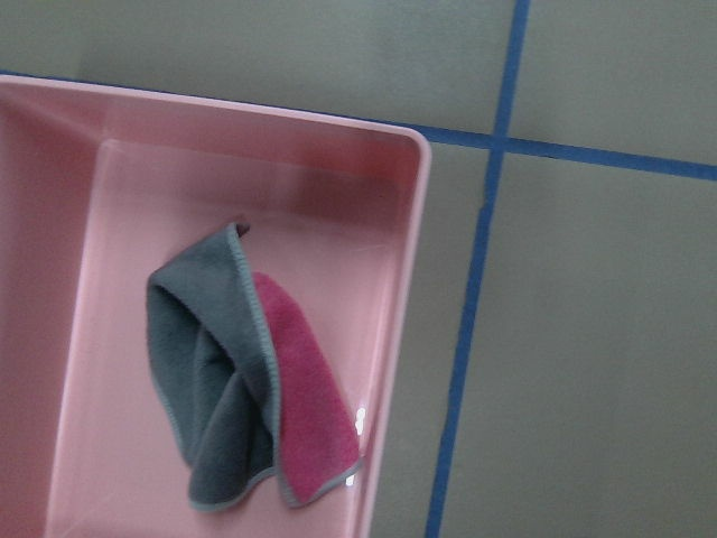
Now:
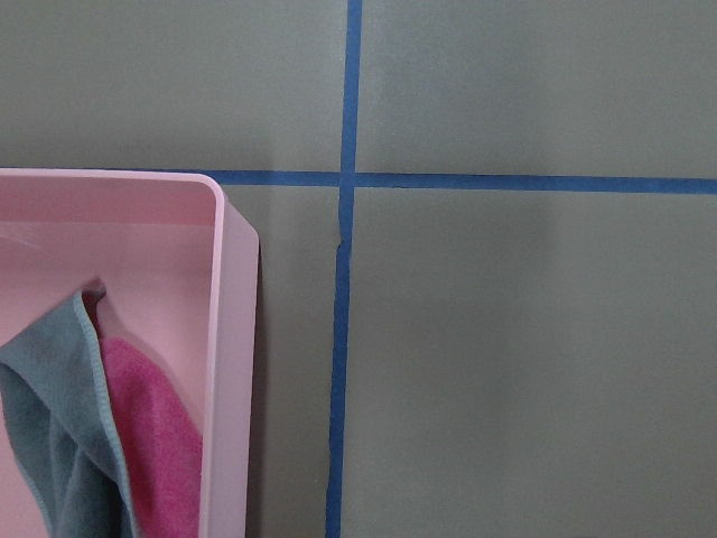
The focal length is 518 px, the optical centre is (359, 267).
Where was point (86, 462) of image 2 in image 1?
[241, 388]
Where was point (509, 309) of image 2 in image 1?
[639, 289]
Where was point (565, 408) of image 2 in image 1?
[677, 387]
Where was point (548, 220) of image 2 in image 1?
[690, 207]
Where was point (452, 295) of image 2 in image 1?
[585, 269]
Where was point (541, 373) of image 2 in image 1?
[660, 352]
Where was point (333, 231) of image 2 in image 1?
[477, 193]
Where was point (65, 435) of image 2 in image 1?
[215, 360]
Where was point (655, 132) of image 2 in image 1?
out of view
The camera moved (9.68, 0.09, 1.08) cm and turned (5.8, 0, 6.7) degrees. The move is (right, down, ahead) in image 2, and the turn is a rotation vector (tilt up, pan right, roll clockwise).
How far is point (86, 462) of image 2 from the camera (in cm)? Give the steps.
Match in image 1: (241, 388)
Lens distortion: small
Corrected for the turn = (241, 388) rotated by (-5.8, 0, -6.7) degrees = (256, 458)
Shift in x = 256 - 86 = 170 px
Pixels from centre = 256 - 359 = -103 px
Depth = (focal length · move right - pixels from centre · move ahead) / shift = (518 · 9.68 - (-103) · 1.08) / 170 = (5014.24 - (-111.24)) / 170 = 5125.48 / 170 = 30.1 cm
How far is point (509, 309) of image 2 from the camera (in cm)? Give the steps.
Match in image 1: (639, 289)
Lens distortion: small
Corrected for the turn = (639, 289) rotated by (-5.8, 0, -6.7) degrees = (644, 309)
Shift in x = 644 - 509 = 135 px
Pixels from centre = 644 - 359 = 285 px
Depth = (focal length · move right - pixels from centre · move ahead) / shift = (518 · 9.68 - 285 · 1.08) / 135 = (5014.24 - 307.8) / 135 = 4706.44 / 135 = 34.9 cm
